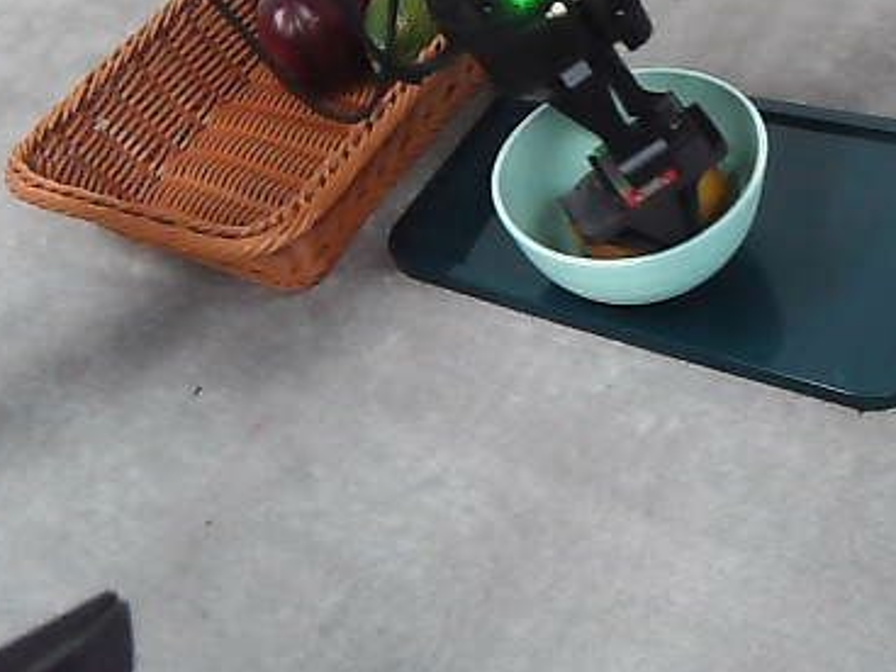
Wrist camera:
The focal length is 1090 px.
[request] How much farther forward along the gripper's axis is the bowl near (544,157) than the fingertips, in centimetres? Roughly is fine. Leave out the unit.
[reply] 39
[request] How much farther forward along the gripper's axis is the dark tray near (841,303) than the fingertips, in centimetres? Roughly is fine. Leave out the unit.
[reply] 34
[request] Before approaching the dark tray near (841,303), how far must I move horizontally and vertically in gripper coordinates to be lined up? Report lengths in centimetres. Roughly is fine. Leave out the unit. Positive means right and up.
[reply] [+13, -7]
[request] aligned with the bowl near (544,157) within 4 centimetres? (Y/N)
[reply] Y.
